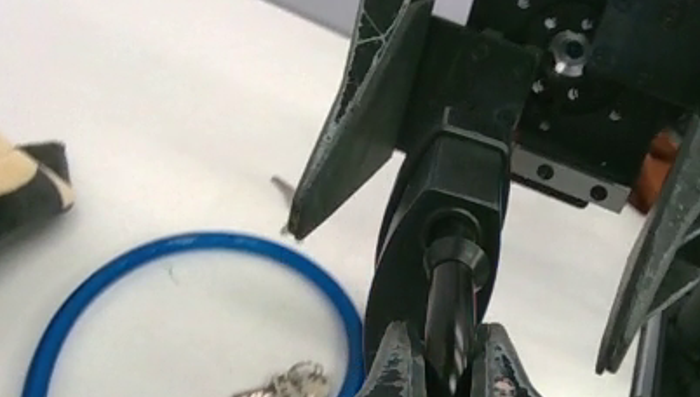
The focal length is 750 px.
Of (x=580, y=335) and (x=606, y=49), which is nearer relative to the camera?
(x=606, y=49)

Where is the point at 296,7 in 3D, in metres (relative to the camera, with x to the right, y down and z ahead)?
(-0.056, -0.215, 0.884)

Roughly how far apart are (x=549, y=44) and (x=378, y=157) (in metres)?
0.068

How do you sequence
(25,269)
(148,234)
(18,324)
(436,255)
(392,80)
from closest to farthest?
(436,255) < (392,80) < (18,324) < (25,269) < (148,234)

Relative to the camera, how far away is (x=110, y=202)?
53.2 cm

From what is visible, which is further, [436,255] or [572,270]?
[572,270]

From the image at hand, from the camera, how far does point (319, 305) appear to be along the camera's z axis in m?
0.501

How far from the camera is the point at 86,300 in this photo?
461 millimetres

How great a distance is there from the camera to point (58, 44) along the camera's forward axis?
0.657 m

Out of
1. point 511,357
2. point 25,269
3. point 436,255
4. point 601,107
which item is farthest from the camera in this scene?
point 25,269

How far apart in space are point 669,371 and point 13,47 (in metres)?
0.559

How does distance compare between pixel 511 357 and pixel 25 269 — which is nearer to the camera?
pixel 511 357

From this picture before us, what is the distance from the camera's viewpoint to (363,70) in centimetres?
21.6

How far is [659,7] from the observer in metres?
0.217

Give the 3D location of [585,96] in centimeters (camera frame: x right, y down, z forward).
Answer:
(7.9, -3.4, 24.5)

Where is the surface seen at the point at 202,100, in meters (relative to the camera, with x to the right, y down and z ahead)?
(-0.116, -0.079, 0.643)

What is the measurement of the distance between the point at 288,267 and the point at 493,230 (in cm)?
37.5

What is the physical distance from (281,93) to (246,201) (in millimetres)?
148

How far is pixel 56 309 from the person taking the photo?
1.499ft

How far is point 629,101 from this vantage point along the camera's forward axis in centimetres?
24.1

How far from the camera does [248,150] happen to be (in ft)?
1.989

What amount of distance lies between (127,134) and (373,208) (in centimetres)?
18.8
